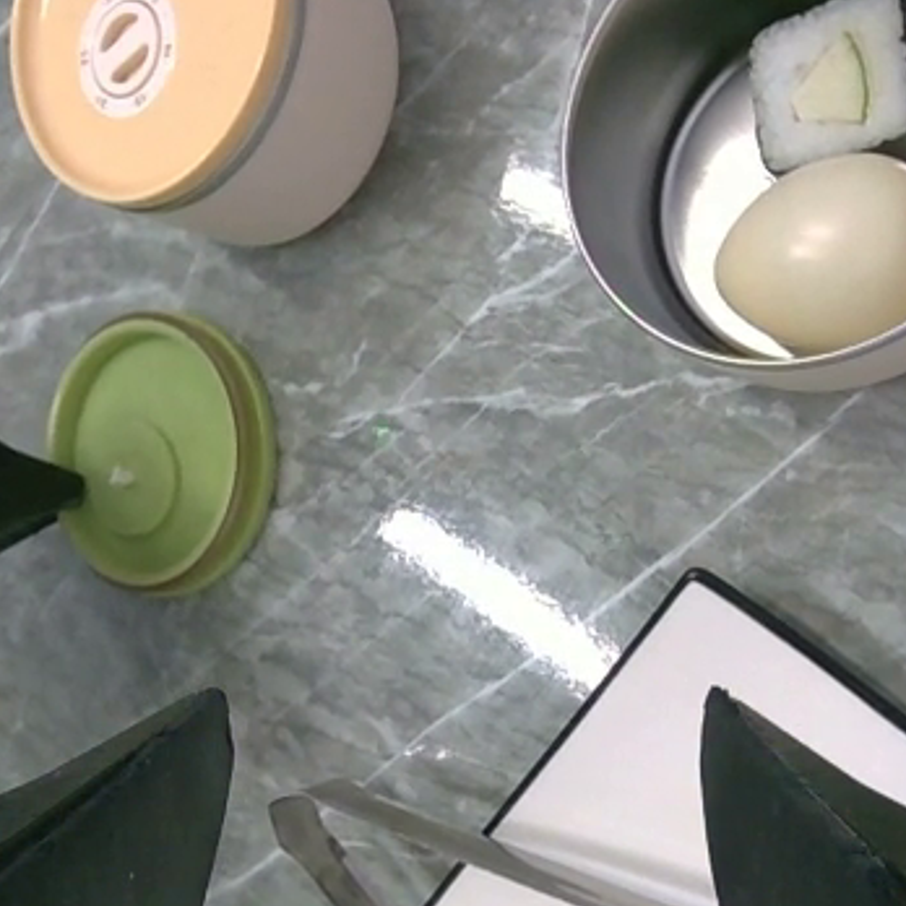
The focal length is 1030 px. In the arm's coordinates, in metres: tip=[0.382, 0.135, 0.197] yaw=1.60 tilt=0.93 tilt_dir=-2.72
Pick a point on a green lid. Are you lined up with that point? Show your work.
Green lid: pixel (160, 420)
Where the gripper would land if lowered straight down: (745, 634)
Error right in the image ≈ -0.231 m
Error up in the image ≈ 0.075 m
Image right, in the arm's axes = (cos(yaw), sin(yaw)) = (cos(1.60), sin(1.60)) = (-0.029, 1.000)
Image up, in the arm's axes = (-sin(yaw), cos(yaw)) = (-1.000, -0.029)
Move = error right · image right + error up · image up = -0.231 · (-0.029, 1.000) + 0.075 · (-1.000, -0.029) = (-0.068, -0.233) m
New position = tip + move = (0.382, 0.135) + (-0.068, -0.233) = (0.314, -0.098) m
Distance to move = √((-0.068)² + (-0.233)²) = 0.243 m
Lined up (within 0.02 m)? 0.243 ≥ 0.02, so no
